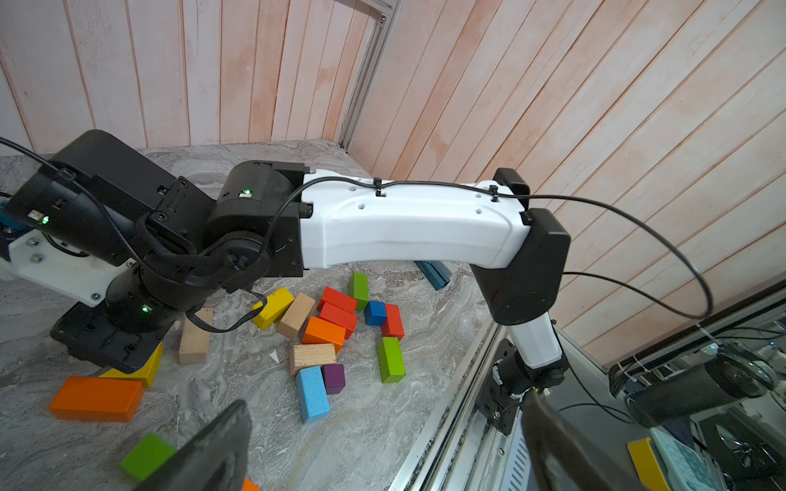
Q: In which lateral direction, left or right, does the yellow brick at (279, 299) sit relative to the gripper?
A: My answer: left.
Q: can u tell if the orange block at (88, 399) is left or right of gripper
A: I'm going with left.
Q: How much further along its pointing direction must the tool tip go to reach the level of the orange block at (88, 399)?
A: Approximately 0.111 metres.
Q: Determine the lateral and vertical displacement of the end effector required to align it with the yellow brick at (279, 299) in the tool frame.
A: To line the gripper up with the yellow brick at (279, 299) in its own frame, it should move 0.160 metres to the left and 0.160 metres down.
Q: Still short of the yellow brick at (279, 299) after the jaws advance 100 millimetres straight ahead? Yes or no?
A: Yes
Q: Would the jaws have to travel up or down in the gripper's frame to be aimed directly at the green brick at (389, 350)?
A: In the gripper's frame, the vertical direction toward the green brick at (389, 350) is down.
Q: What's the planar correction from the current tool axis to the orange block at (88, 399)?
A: The gripper should go 0.284 metres to the left and 0.148 metres down.
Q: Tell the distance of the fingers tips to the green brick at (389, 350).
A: My estimate: 0.354 metres.
